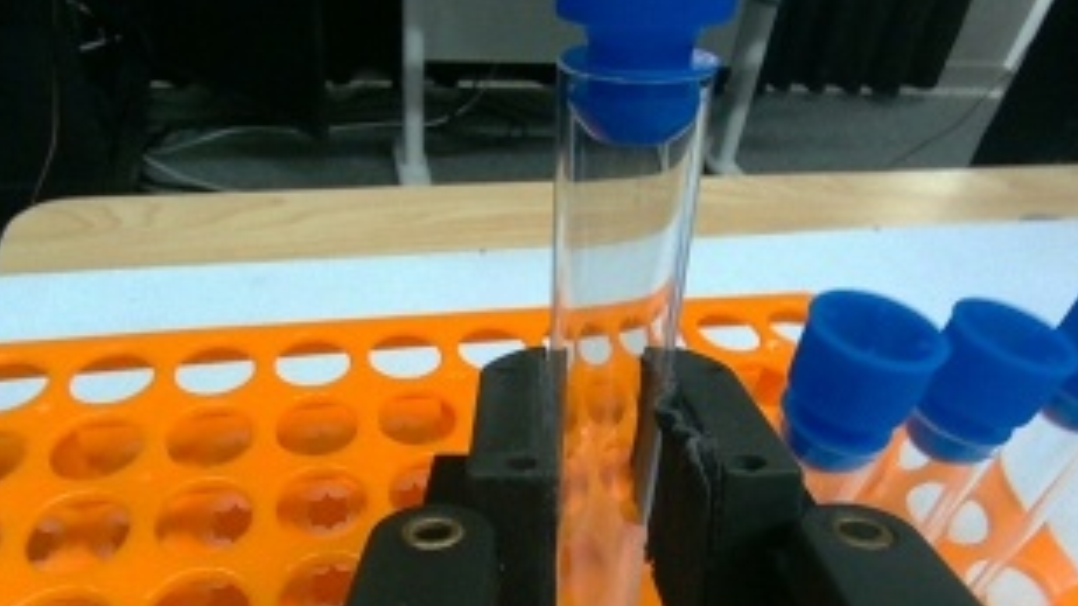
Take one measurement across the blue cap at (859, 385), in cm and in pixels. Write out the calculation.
Physical size ≈ 1.4 cm
Endpoints: (791, 363), (910, 403)
Size in the image = √((910 - 791)² + (403 - 363)²) = 126 px
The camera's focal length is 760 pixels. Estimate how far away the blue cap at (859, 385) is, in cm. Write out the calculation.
Distance from the camera = focal length · physical size / size in the image = 760 · 1.4 / 126 = 8.4 cm
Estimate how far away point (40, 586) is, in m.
0.135
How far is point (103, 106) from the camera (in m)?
1.399
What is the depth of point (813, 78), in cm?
228.9
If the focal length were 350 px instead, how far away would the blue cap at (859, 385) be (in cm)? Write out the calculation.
Distance from the camera = focal length · physical size / size in the image = 350 · 1.4 / 126 = 3.9 cm
